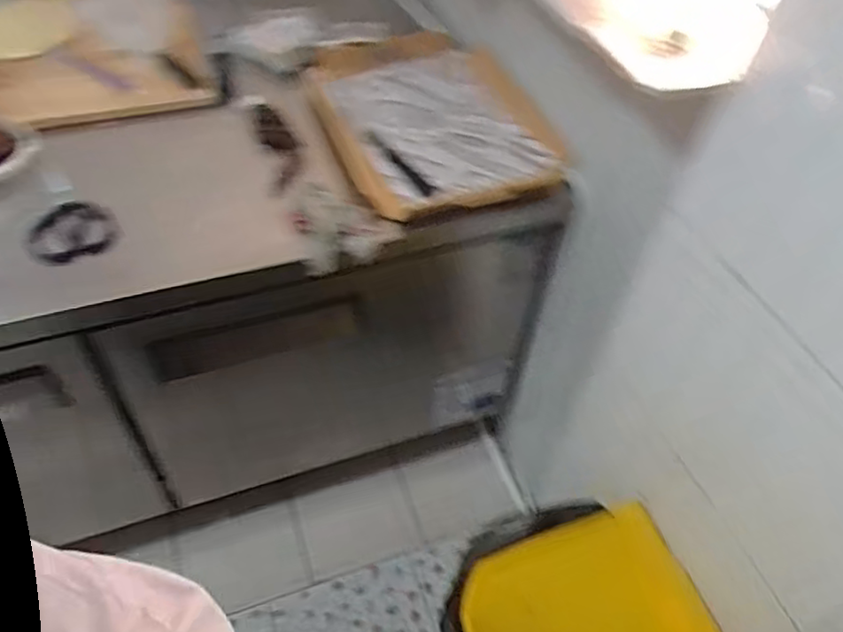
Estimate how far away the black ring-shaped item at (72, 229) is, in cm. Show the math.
Edges: (26, 245), (114, 219)
Physical span ≈ 12.0 cm
Span in pixels = √((114 - 26)² + (245 - 219)²) = 92 px
Focal length ≈ 660 px
Depth = focal length × physical span / span in pixels = 660 × 12.0 / 92 = 86.1 cm
